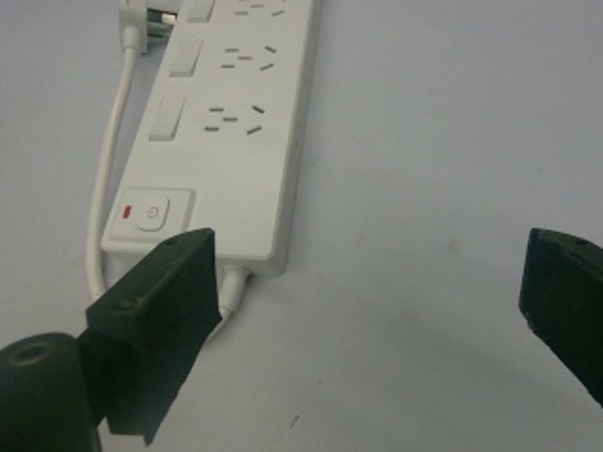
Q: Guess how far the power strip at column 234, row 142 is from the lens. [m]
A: 0.216 metres.
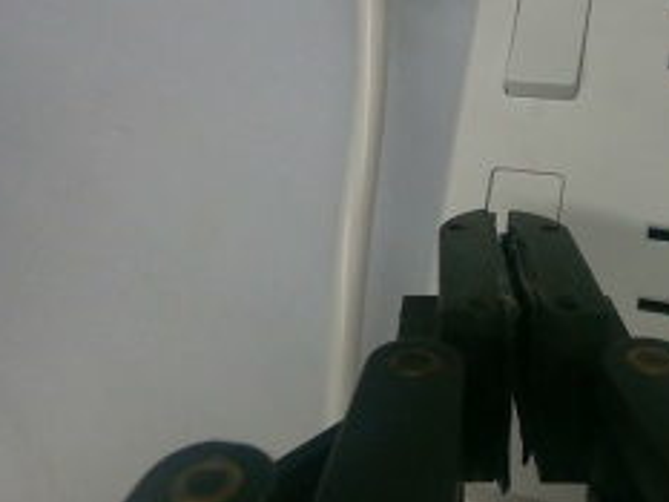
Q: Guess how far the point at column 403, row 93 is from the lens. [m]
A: 0.152 metres.
